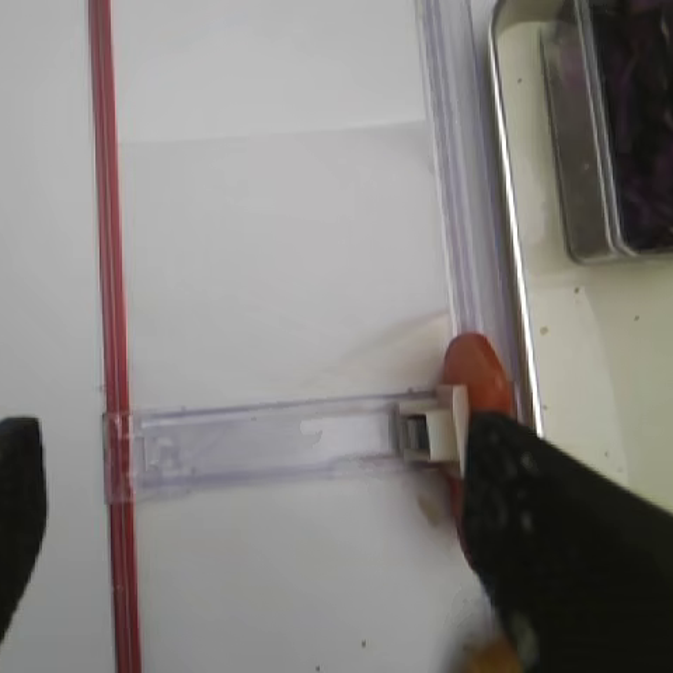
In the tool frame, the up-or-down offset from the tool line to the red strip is 16 cm down.
